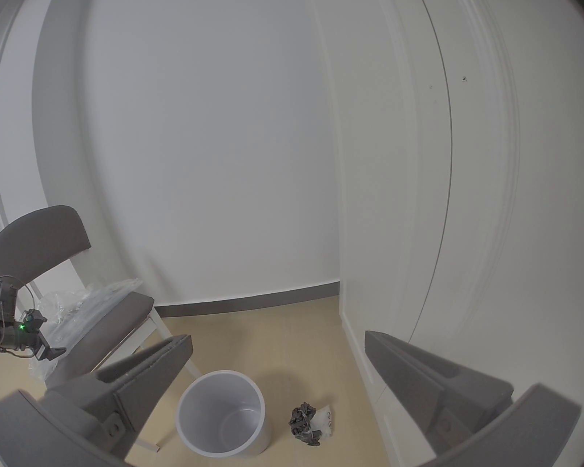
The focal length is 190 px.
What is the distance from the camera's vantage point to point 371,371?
429 mm

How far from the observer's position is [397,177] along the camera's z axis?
0.262 meters

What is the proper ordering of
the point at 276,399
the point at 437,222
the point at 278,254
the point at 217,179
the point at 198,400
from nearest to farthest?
the point at 437,222
the point at 198,400
the point at 276,399
the point at 217,179
the point at 278,254

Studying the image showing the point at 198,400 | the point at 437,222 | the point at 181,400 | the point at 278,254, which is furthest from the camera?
the point at 278,254

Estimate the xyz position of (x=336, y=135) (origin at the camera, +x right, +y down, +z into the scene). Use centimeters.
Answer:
(12.2, -26.0, 46.6)

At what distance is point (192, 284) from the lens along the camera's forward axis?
857 millimetres

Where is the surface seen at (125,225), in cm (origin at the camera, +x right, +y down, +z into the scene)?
(-79.4, -4.7, 69.9)

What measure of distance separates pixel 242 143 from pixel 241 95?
0.597 feet

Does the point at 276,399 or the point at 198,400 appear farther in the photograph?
the point at 276,399

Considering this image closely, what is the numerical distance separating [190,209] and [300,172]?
0.482 m

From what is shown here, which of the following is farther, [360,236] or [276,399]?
[276,399]

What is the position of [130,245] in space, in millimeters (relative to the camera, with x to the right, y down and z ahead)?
(-803, 52, 737)

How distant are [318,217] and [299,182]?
17.0cm

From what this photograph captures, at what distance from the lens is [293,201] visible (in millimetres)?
767

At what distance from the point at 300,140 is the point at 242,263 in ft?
1.929

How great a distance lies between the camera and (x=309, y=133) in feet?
2.196

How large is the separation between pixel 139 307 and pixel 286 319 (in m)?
0.658

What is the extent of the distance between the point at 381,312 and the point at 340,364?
1.341 ft

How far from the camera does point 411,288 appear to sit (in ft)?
0.858

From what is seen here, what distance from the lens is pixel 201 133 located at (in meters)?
0.618

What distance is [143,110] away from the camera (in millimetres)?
538

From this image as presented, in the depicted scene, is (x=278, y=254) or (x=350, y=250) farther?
(x=278, y=254)

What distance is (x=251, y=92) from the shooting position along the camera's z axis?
0.586 metres
